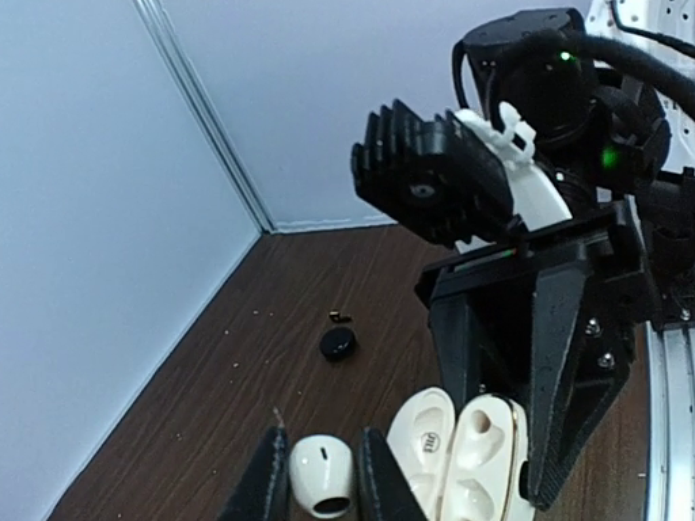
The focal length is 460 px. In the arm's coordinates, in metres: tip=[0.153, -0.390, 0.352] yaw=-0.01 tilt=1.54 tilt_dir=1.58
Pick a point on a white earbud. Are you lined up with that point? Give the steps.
White earbud: at (321, 463)
Going straight down, the gripper lands at: (323, 448)
Error right in the picture ≈ 0.002 m
Error up in the picture ≈ -0.009 m
Picture right, in the arm's axes = (cos(yaw), sin(yaw)) = (cos(-0.01), sin(-0.01)) = (1.000, -0.010)
Picture up, in the arm's axes = (-sin(yaw), cos(yaw)) = (0.010, 1.000)
Move = error right × picture right + error up × picture up = 0.002 × (1.000, -0.010) + (-0.009) × (0.010, 1.000) = (0.002, -0.009) m
New position = tip + move = (0.153, -0.390) + (0.002, -0.009) = (0.155, -0.399) m
Length of the move = √(0.002² + (-0.009)²) = 0.009 m
Lined up (within 0.02 m)? 0.009 < 0.02, so yes
